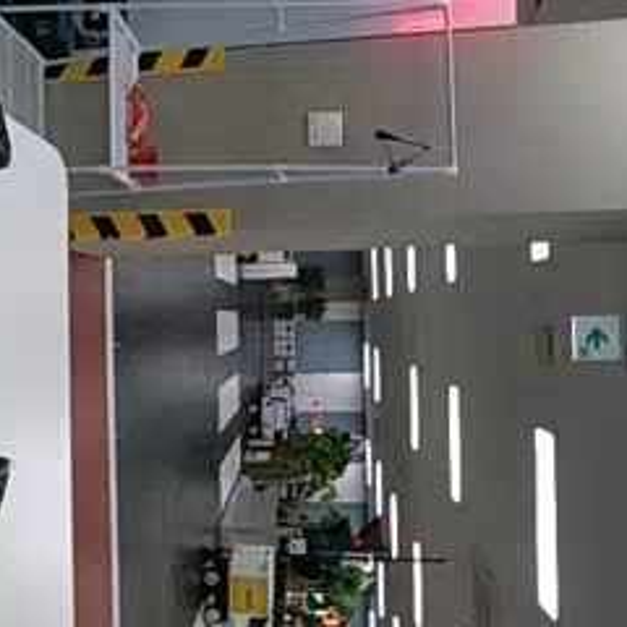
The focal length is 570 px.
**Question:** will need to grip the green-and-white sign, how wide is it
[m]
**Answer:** 0.24

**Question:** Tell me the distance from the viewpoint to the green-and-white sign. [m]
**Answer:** 2.84

